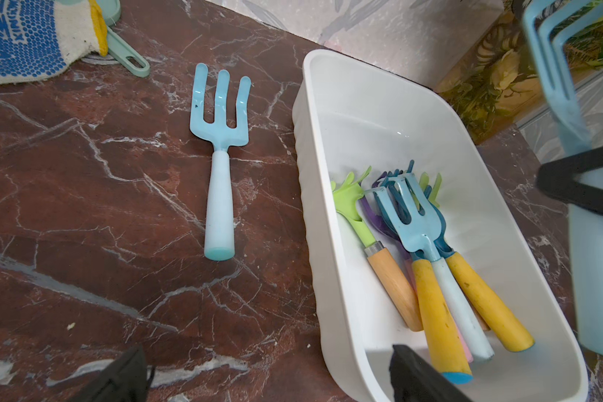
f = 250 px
With respect to the light blue hand rake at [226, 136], does a leftward slide of the gripper in the camera image move it away from it or toward it? Answer: toward it
To nest the light blue hand rake onto the wooden handle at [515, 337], which horizontal direction must the light blue hand rake move as the camera sees it: left or right? Answer: right
Looking at a transparency of this image from the side where it reads correctly, is the wooden handle to the left or right? Answer: right
